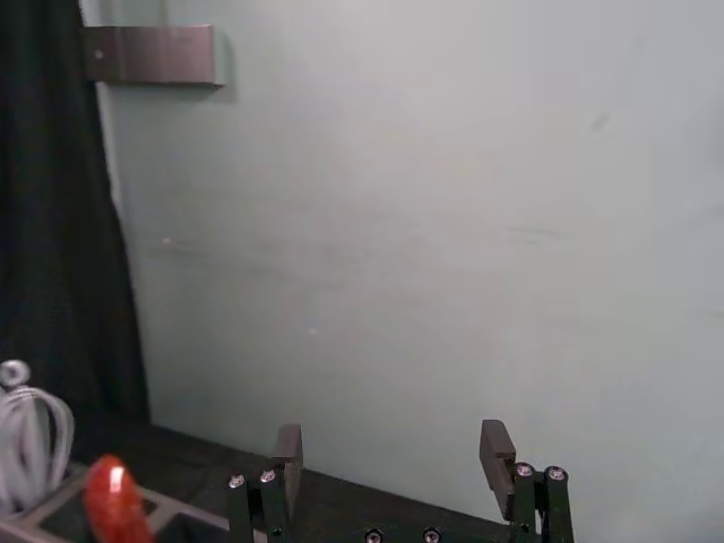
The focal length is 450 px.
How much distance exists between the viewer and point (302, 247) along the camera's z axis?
0.80 meters

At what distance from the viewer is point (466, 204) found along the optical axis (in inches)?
27.39

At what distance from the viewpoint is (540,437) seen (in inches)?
30.53

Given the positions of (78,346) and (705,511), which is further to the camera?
(78,346)

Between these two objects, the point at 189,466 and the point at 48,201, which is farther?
the point at 48,201

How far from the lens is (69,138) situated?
31.24 inches

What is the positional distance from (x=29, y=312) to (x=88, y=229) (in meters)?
0.19

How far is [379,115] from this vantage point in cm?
69.5

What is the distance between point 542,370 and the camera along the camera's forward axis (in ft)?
2.42

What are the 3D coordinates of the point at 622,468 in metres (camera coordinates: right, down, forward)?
(0.444, 0.334, 0.749)

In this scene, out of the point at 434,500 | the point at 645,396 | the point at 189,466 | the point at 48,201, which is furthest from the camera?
the point at 434,500

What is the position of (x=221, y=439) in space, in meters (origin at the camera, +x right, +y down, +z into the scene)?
(-0.317, 0.378, 1.002)

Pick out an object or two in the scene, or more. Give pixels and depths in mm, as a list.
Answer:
- dark curtain [62,227]: 826 mm

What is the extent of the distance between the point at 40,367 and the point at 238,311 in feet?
1.29

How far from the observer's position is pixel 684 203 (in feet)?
2.00

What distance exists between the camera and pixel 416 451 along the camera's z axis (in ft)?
2.82

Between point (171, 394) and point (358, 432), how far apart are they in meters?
0.44

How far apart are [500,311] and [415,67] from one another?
0.40 m
